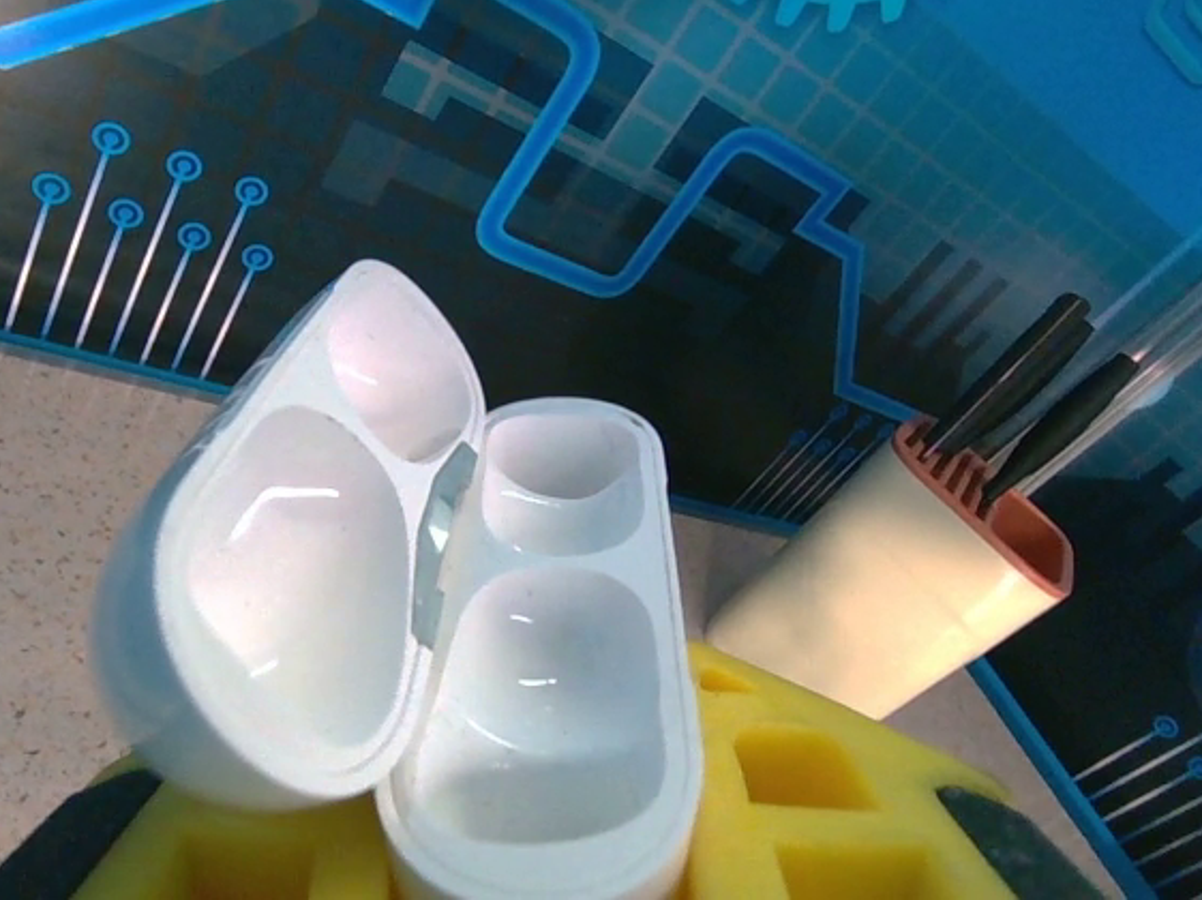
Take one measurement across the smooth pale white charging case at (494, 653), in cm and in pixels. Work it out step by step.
Physical size ≈ 4.0 cm
Endpoints: (177, 462), (700, 777)
Apparent size = √((700 − 177)² + (777 − 462)²) = 611 px
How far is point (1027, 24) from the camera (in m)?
0.54
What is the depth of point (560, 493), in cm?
9.1
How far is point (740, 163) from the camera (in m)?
0.55
